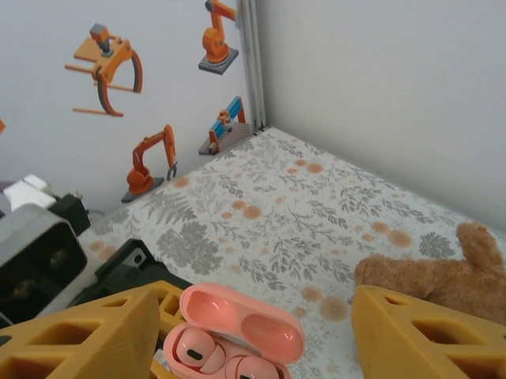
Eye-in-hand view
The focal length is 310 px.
From the viewpoint of someone looking back toward the camera, is the fuzzy brown teddy left of the tiny salmon-pink plastic earbud located at 198,350? yes
If the lid is going to bump into the fuzzy brown teddy by moving sideways, it has to move which way in the picture, left or right? right
